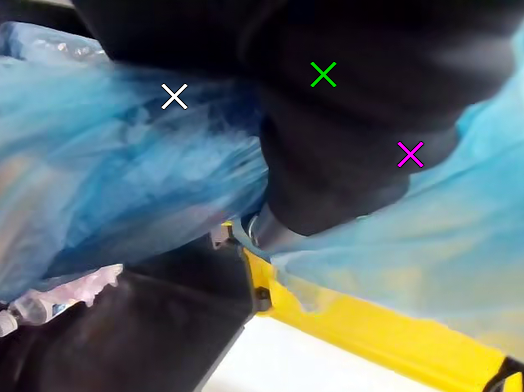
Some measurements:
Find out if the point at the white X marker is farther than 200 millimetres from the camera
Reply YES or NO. NO
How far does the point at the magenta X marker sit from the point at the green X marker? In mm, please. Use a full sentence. Measured in 3D, the distance from the point at the green X marker to the point at the magenta X marker is 42 millimetres.
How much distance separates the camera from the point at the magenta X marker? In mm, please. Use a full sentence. The point at the magenta X marker is at a depth of 87 millimetres.
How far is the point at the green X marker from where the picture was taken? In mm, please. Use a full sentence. Seen from the camera, the point at the green X marker lies at a depth of 72 millimetres.
